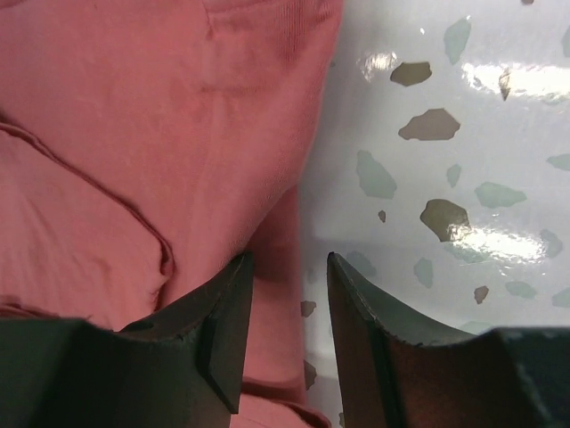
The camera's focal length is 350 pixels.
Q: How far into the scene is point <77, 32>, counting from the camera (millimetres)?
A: 149 mm
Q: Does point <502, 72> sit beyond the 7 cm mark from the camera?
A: yes
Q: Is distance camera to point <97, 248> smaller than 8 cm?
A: no
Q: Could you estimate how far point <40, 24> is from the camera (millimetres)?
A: 152 mm
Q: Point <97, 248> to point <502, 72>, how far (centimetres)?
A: 20 cm
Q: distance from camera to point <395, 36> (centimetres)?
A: 12 cm
